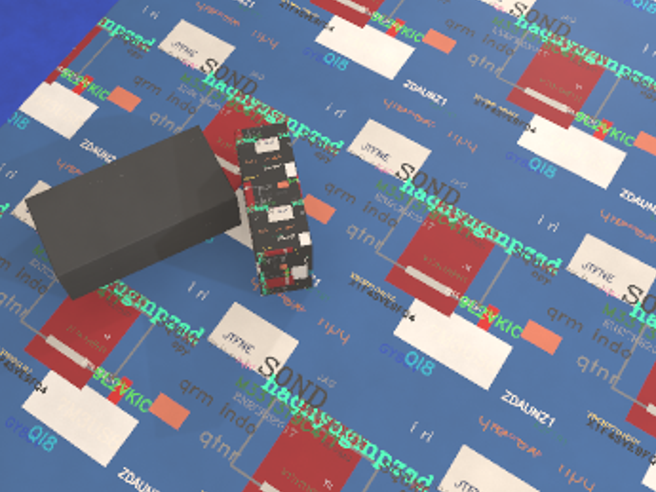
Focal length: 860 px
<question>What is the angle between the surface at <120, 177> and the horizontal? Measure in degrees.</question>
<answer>0°</answer>
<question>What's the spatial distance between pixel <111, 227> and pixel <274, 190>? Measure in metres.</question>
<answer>0.115 m</answer>
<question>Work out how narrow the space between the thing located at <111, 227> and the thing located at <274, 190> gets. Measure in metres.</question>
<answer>0.005 m</answer>
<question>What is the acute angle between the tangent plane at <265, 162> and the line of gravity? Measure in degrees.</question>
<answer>90°</answer>
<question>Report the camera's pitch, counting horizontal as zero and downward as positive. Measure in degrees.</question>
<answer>65°</answer>
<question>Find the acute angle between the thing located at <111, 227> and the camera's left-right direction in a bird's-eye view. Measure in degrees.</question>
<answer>28°</answer>
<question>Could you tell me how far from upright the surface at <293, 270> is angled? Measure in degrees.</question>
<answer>0°</answer>
